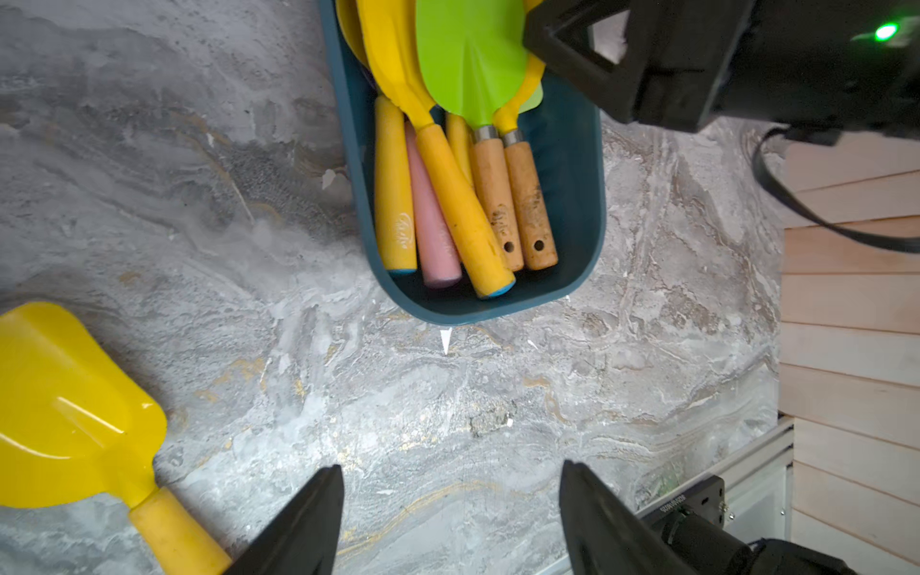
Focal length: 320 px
Can you tell how far the shallow teal plastic storage box @ (560, 126) is from the camera?
a: 4.4 inches
b: 8.5 inches
c: 2.2 inches
d: 16.7 inches
b: 8.5 inches
I need to line up with the shallow teal plastic storage box @ (560, 126). How far sideways?
a: right by 2.9 inches
b: left by 2.9 inches
a: right by 2.9 inches
What's the left-right separation from the fingertips to the yellow shovel @ (81, 424)?
a: left by 6.8 inches
b: right by 6.8 inches
a: left by 6.8 inches
What is the up/down distance the TCP must travel in the tool frame to align with the shallow teal plastic storage box @ (560, 126)?
a: down by 3.3 inches
b: up by 3.3 inches
b: up by 3.3 inches
